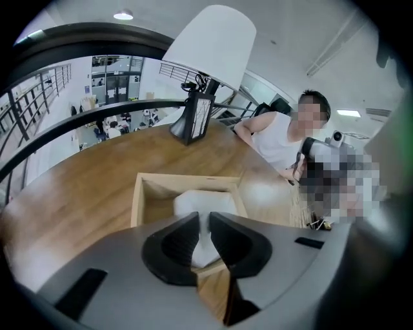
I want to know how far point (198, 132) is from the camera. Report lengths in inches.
12.5 in.
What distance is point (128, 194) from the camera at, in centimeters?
14.4 cm.
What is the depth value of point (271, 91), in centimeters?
336.9 cm.
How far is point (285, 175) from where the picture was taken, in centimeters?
56.9 cm.
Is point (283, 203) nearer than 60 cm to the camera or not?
Yes.
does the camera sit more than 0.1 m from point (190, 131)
Yes.
